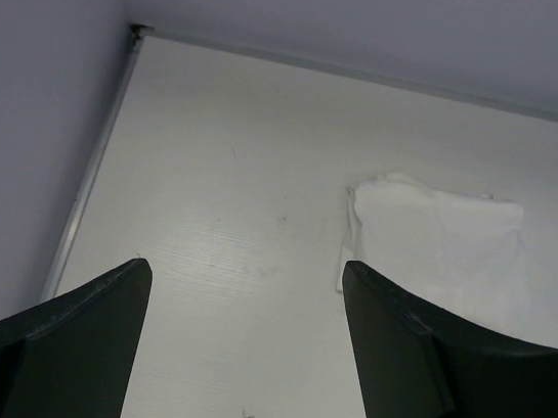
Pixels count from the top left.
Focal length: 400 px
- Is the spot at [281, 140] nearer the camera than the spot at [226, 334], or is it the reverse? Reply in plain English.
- The spot at [226, 334], I think.
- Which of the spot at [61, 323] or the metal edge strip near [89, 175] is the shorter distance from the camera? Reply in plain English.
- Going with the spot at [61, 323].
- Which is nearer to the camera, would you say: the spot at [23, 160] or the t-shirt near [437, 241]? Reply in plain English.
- The nearer one is the spot at [23, 160].
